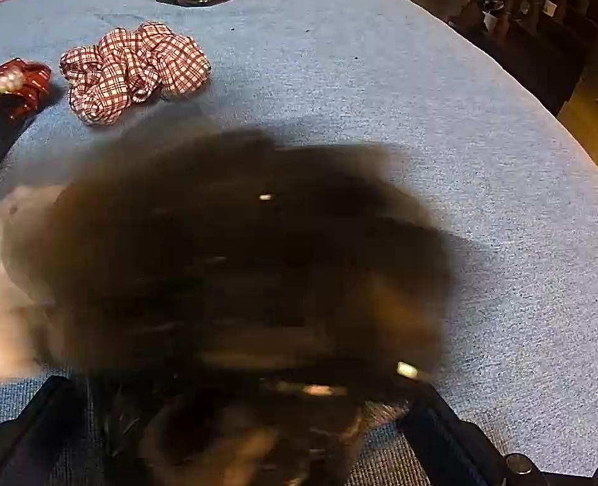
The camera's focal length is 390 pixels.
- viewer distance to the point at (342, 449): 3.1 inches
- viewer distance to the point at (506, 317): 5.6 inches
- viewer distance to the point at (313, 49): 10.6 inches
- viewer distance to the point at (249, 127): 7.7 inches
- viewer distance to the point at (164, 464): 2.5 inches
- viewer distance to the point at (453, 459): 3.0 inches
